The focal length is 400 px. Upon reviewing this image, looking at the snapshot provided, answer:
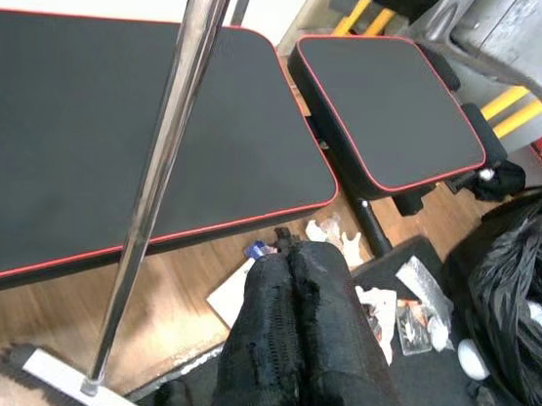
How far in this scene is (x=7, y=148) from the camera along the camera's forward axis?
1.011 ft

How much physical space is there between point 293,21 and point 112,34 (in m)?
0.81

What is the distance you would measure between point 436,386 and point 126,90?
927 mm

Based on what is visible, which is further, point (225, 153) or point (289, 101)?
point (289, 101)

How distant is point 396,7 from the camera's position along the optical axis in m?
0.16

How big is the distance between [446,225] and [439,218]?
31 millimetres

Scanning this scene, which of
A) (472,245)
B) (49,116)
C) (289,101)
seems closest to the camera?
(49,116)

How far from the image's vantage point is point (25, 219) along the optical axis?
0.954 feet

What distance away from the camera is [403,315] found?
95.5cm

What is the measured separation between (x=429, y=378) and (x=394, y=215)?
0.43 meters

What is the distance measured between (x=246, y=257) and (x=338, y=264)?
77.6cm

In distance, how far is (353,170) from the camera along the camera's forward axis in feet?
1.72

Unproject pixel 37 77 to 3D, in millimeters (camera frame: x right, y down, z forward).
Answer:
(-206, -111, 344)

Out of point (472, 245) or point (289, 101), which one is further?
point (472, 245)

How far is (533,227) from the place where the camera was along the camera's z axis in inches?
37.21

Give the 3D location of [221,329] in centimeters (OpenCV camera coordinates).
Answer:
(-9.6, 24.4, 76.3)

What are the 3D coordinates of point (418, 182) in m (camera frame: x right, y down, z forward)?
(0.196, -0.027, 0.522)

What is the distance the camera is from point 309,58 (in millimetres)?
554

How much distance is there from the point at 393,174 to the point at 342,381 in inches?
18.69

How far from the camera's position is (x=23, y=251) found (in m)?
0.28

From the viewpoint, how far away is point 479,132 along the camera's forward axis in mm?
665

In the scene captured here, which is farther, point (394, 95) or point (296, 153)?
point (394, 95)

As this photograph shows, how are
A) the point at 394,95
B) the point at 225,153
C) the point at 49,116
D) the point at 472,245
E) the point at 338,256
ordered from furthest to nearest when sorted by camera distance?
the point at 472,245 > the point at 394,95 > the point at 225,153 > the point at 49,116 > the point at 338,256
